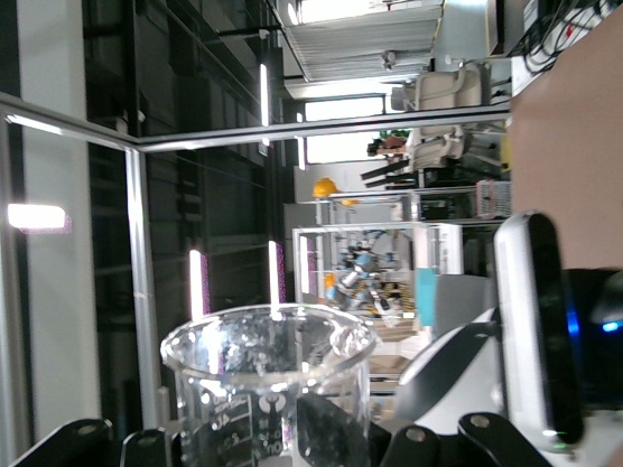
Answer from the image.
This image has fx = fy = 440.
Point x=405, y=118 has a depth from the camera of 48.7 inches.
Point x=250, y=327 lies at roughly 5.0 inches from the camera.
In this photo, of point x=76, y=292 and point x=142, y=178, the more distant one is point x=76, y=292.
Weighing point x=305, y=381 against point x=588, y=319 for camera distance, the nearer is point x=305, y=381.
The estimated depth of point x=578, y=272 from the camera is 7.2 inches.
